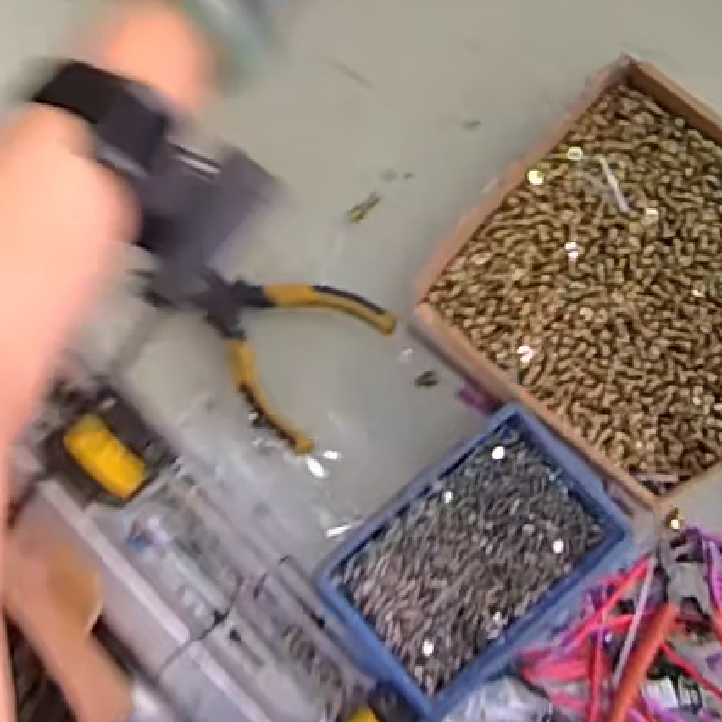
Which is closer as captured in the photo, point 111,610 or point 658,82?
point 111,610

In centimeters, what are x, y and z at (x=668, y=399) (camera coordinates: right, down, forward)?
(17.5, 2.2, 53.8)

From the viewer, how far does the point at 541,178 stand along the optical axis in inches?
22.27

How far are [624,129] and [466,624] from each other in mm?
303

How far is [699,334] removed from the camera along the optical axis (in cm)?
54.8

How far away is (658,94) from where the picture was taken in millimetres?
561

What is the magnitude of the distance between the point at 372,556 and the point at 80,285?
0.256 m

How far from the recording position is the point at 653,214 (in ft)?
1.823

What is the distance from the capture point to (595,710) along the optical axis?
51.4 centimetres

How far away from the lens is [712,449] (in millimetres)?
524

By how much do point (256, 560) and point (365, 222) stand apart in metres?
0.211

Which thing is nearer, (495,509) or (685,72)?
(495,509)

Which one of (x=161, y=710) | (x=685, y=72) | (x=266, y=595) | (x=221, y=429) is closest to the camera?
(x=161, y=710)

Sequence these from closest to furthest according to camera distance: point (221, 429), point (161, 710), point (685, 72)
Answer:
1. point (161, 710)
2. point (221, 429)
3. point (685, 72)

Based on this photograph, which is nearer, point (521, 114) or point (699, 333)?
point (699, 333)

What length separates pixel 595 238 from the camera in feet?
1.830

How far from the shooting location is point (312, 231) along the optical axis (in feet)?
1.923

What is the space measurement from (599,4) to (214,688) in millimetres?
489

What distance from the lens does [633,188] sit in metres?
0.559

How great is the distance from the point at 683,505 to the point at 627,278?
13.8 cm

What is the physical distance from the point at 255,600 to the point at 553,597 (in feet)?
0.526

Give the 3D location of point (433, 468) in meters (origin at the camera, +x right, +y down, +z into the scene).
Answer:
(0.041, 0.061, 0.543)

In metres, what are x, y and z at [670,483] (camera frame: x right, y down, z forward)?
(0.171, 0.068, 0.525)
